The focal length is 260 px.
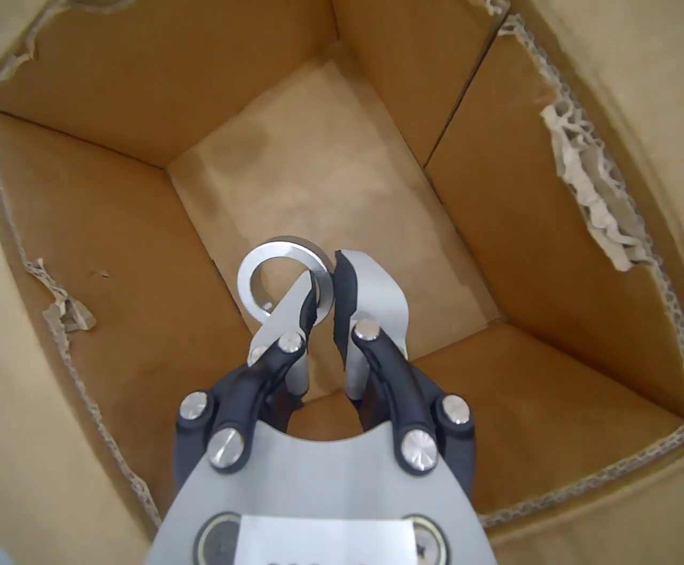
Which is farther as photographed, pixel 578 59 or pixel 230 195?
pixel 230 195

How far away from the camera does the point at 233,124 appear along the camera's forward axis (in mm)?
238

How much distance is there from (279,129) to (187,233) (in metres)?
0.131

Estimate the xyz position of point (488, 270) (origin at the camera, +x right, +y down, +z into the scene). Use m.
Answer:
(0.120, 0.000, 0.189)

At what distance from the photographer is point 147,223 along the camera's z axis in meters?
0.202

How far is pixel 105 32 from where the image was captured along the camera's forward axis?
12.6 centimetres

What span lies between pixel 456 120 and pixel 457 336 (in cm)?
17.1

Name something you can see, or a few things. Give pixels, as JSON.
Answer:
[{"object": "metal ring", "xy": [282, 249]}]

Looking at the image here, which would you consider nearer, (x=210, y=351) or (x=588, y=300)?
(x=588, y=300)

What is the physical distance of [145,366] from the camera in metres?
0.147

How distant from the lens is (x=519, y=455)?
0.095m

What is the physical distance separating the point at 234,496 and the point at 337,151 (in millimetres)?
234

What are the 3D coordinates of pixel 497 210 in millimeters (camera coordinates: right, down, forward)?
(90, -33, 132)

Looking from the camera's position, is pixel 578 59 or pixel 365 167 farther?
pixel 365 167

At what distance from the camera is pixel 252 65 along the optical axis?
0.194 metres

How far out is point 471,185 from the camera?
146 mm

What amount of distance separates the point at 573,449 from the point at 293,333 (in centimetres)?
11.5

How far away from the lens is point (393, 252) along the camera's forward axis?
224 millimetres
